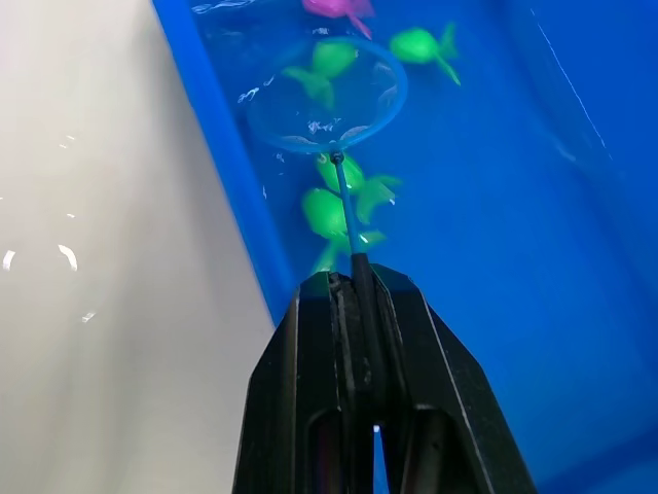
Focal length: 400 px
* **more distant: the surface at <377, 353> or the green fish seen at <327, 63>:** green fish seen at <327, 63>
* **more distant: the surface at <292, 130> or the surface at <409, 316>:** surface at <292, 130>
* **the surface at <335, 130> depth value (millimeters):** 171
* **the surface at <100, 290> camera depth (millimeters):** 169
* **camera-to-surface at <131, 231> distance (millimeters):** 175
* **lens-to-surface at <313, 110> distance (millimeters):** 173
